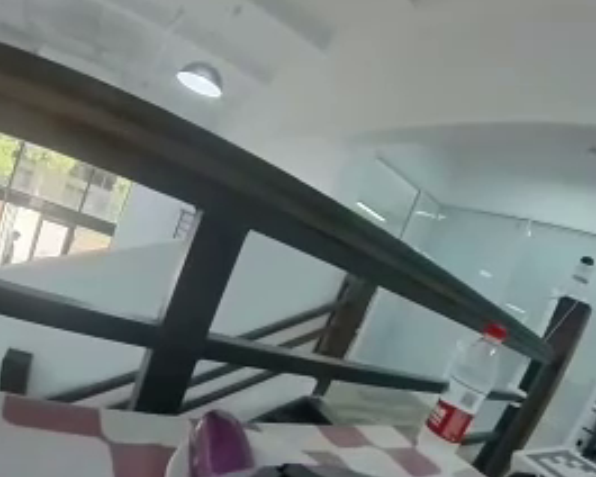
Is the bottle at <462, 388> out past 0.8 m from the camera? Answer yes or no. (Use "absent" if it's out of view.)
no
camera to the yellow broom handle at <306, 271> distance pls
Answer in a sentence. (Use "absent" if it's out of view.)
absent
What's farther from the viewpoint: the point at <133, 232> or the point at <248, 10>? Answer in a sentence.
Of the point at <133, 232> and the point at <248, 10>, the one with the larger depth is the point at <133, 232>.
